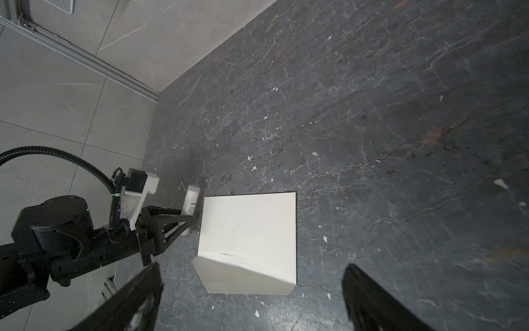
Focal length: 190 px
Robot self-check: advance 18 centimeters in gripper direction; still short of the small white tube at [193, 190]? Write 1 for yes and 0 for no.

1

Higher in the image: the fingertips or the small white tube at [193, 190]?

the small white tube at [193, 190]

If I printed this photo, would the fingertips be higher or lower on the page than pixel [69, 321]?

higher

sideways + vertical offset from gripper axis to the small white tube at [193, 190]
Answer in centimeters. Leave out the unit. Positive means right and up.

-12.3, -13.7

